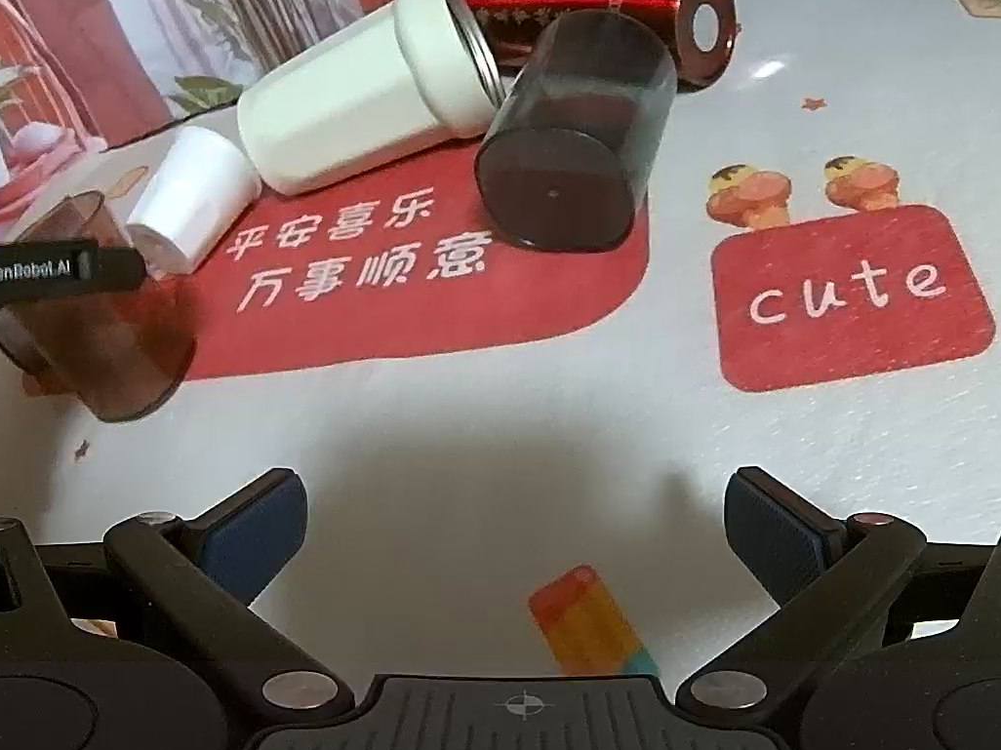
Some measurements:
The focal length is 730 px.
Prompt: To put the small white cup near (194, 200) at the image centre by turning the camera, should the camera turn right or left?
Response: left

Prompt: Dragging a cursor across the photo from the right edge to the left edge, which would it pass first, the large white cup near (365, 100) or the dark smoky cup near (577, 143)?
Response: the dark smoky cup

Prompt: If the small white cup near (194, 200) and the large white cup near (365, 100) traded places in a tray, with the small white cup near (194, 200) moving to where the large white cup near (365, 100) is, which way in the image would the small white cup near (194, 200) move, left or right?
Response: right

